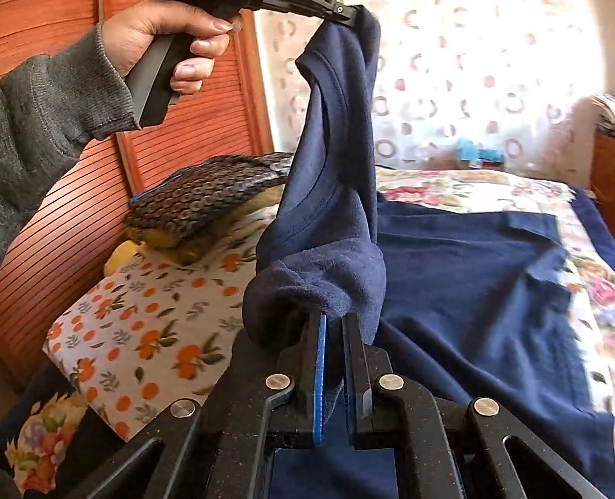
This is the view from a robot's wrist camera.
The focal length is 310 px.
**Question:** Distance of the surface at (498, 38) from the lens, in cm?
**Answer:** 132.1 cm from the camera.

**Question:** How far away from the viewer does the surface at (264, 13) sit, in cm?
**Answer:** About 188.2 cm.

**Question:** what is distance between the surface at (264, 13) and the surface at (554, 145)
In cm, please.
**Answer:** About 230.9 cm, straight-line.

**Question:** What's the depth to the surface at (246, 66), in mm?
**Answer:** About 1273 mm.

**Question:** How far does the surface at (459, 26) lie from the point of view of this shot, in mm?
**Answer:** It's roughly 1408 mm from the lens.

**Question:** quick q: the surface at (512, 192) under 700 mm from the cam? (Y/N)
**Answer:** N

